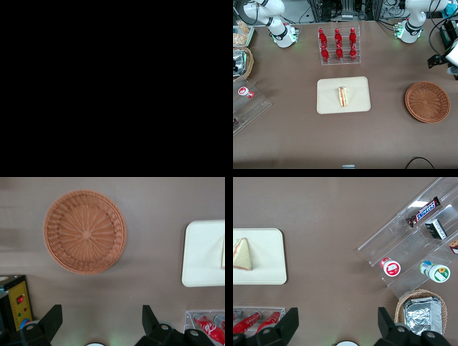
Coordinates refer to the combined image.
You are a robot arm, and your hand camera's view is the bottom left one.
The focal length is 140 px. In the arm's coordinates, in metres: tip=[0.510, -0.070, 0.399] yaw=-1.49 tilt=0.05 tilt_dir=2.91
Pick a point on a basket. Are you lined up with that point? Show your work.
Basket: pixel (85, 231)
Where the gripper would land: (111, 256)
Offset right in the image ~ -0.097 m
Offset up in the image ~ 0.093 m
Image right, in the arm's axes = (cos(yaw), sin(yaw)) = (cos(-1.49), sin(-1.49)) = (0.081, -0.997)
Image up, in the arm's axes = (-sin(yaw), cos(yaw)) = (0.997, 0.081)
Move = offset right * image right + offset up * image up = -0.097 * (0.081, -0.997) + 0.093 * (0.997, 0.081) = (0.085, 0.104) m
Target = tip + move = (0.510, -0.070) + (0.085, 0.104) = (0.595, 0.034) m
Length of the move = sqrt(0.085**2 + 0.104**2) = 0.134 m
Lined up (within 0.02 m)? 0.134 >= 0.02, so no
